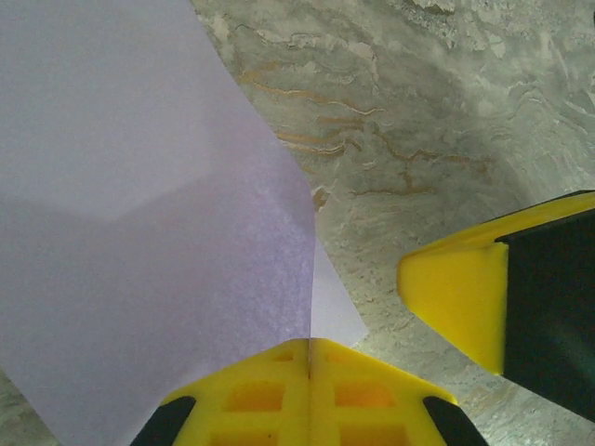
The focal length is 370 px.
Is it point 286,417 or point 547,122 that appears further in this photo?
point 547,122

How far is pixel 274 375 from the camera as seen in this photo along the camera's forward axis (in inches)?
2.83

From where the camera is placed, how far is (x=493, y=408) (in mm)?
179

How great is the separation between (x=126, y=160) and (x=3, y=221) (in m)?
0.036

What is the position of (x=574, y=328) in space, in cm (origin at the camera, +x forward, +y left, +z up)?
(8.4, -6.3, -2.4)

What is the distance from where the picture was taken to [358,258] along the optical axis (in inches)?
5.81

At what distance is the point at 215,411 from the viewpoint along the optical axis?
0.061 meters

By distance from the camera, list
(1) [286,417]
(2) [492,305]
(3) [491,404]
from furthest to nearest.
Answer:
(3) [491,404] > (2) [492,305] > (1) [286,417]

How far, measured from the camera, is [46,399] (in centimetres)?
9.9

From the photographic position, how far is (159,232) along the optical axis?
0.114 m

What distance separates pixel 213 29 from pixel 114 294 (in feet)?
0.307

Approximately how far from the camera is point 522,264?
3.47 inches

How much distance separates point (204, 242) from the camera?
4.74 inches

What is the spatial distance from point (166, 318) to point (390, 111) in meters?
0.122

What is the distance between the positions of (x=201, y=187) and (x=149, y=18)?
5.7 centimetres

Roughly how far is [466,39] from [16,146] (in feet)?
0.647

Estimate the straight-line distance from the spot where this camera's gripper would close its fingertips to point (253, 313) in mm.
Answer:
38

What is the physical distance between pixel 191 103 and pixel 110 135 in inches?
1.08

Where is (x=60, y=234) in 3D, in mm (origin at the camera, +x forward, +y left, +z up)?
(102, 68, -3)

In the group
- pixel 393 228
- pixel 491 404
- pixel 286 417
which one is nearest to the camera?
pixel 286 417

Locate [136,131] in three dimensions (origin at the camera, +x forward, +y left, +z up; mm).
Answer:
(113, 52, 29)

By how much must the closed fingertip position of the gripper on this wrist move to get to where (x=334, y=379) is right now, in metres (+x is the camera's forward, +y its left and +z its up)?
(-0.023, -0.005, 0.005)

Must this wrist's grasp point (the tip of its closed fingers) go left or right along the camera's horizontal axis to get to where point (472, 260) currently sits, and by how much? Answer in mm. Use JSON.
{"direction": "right", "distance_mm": 43}

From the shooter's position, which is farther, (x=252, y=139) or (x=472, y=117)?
(x=472, y=117)

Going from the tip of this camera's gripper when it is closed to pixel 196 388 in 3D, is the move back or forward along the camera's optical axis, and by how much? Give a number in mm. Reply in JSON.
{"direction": "back", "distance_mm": 26}

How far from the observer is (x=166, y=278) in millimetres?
114
